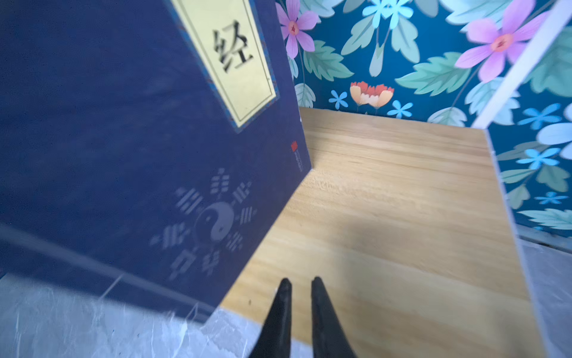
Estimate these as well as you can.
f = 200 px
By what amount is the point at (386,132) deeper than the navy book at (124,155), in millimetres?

133

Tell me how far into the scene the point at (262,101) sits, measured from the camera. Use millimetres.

114

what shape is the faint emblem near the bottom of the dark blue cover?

it's a round yin-yang with little sets of bars arranged around it.

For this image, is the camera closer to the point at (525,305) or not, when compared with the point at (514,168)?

Yes

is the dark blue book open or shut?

it looks shut, with its front cover showing.

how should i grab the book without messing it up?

grip it gently, keeping the cover unbent

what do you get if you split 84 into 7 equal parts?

12 in each part

